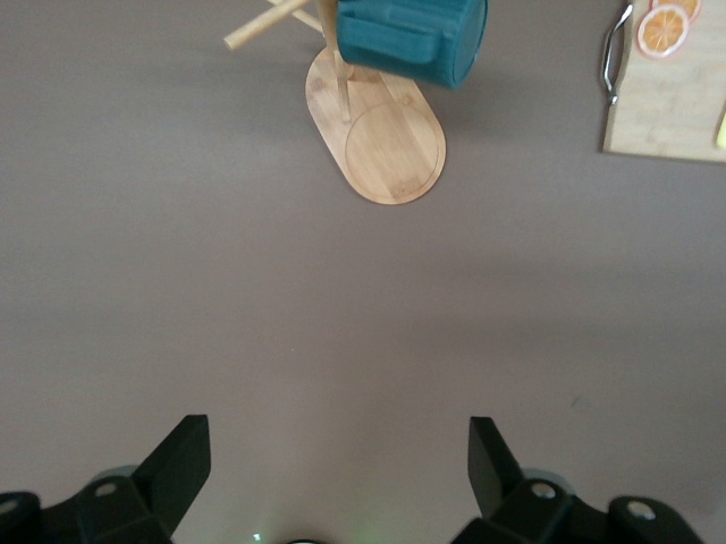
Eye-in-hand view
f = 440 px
How much distance lies between the spot at (231,118) and the spot at (363,57), point to point, in mm?
Answer:
290
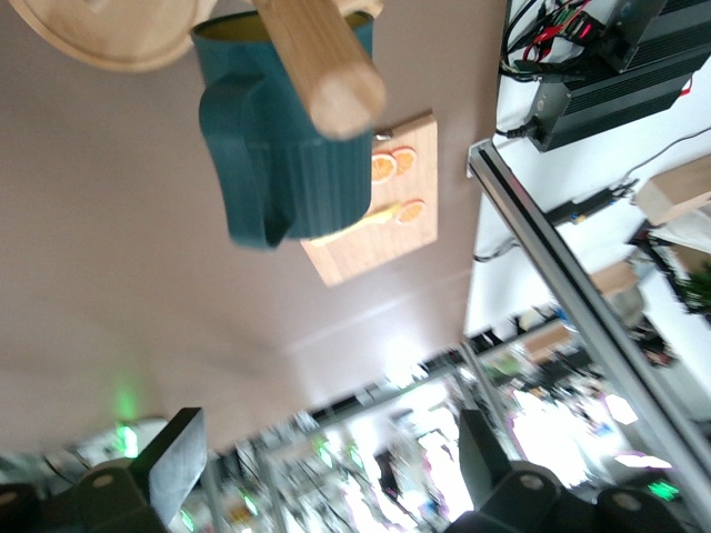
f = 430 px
How much distance lies between the spot at (166,223) and the spot at (668,178), point to point, in mm?
Answer:
1186
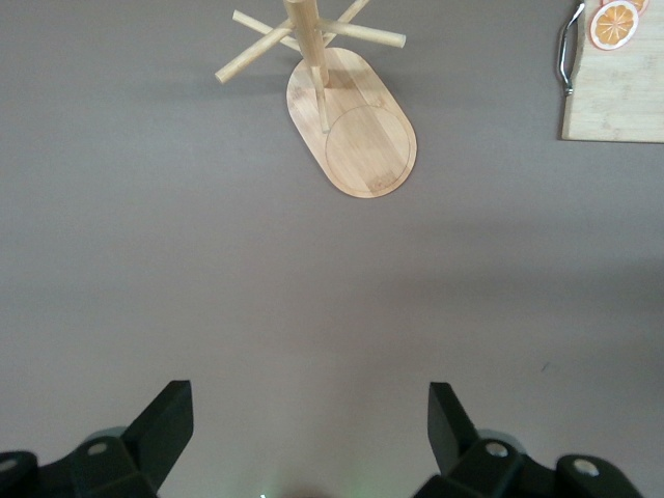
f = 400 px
How much distance lies between the spot at (200,257) and the spot at (173,89), point to point, in mm?
Answer:
245
